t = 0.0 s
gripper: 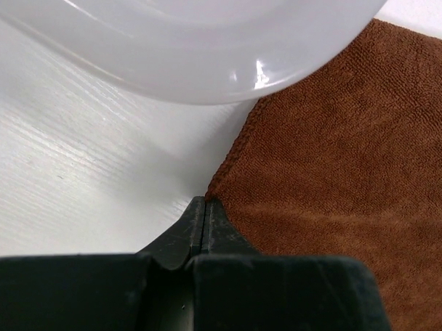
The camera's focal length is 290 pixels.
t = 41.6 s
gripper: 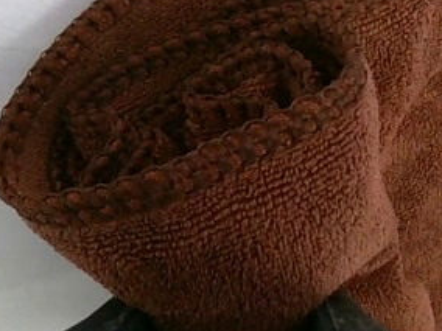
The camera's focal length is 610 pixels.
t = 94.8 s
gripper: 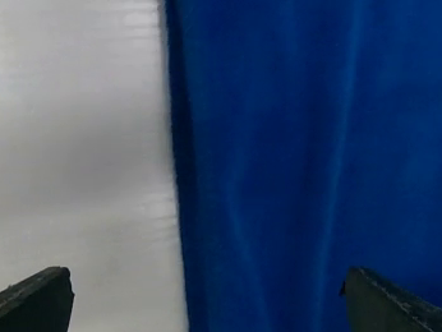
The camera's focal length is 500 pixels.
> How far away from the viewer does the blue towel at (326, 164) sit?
About 22.5 cm
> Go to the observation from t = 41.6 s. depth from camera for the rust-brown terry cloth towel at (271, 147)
About 10.1 cm
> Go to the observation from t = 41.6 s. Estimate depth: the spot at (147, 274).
About 10.8 cm
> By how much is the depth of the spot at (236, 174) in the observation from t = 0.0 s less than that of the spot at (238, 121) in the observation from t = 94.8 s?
4.3 cm
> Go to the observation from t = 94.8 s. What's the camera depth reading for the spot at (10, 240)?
About 19.4 cm
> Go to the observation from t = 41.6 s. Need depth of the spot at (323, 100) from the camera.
About 10.4 cm
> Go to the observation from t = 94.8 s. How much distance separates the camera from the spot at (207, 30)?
About 19.5 cm
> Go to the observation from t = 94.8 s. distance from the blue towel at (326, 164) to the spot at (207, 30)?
About 7.8 cm
